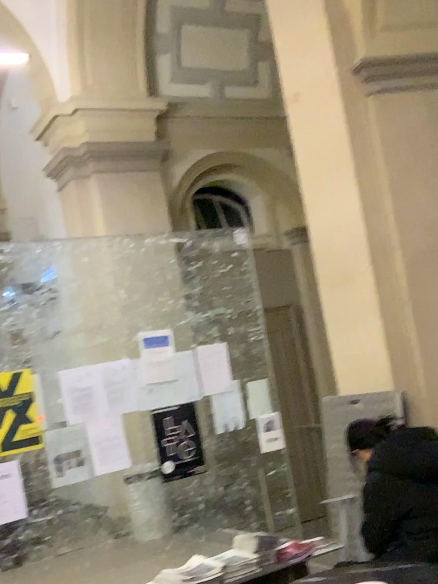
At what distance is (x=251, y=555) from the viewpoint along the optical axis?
4.25m

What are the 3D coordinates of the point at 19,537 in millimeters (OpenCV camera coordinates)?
(-1019, 1248, 3833)

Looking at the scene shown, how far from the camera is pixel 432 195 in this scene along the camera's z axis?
4836 millimetres

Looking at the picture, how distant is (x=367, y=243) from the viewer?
4.74m

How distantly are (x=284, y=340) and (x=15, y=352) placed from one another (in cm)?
176

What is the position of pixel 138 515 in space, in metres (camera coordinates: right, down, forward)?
(-0.44, 1.23, 4.17)

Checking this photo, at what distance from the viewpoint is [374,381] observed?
4.80 m

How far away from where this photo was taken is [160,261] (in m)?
4.52

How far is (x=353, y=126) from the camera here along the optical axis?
4786mm

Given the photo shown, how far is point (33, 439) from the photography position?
3961 millimetres

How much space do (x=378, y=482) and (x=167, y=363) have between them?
67.2 inches

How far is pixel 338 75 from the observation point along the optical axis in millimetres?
4843

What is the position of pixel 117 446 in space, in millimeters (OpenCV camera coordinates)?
(-559, 846, 4172)

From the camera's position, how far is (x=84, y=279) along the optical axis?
425 centimetres
